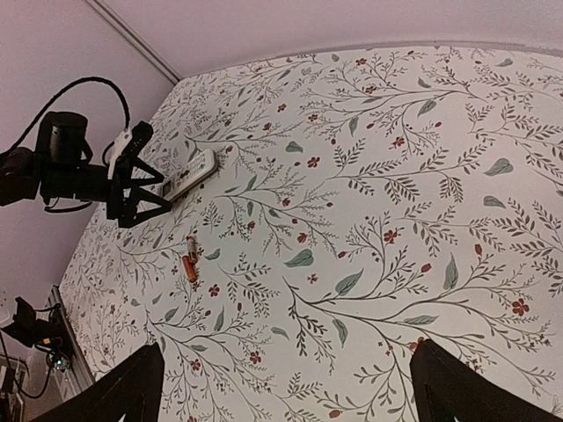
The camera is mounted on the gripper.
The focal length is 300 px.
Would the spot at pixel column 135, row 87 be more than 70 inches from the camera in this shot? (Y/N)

N

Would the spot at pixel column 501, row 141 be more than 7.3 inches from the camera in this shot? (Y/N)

Y

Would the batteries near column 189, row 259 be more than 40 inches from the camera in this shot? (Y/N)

N

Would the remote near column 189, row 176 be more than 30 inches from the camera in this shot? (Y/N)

N

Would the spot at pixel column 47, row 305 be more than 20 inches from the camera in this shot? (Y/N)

Y

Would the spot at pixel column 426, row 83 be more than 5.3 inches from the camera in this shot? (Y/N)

Y

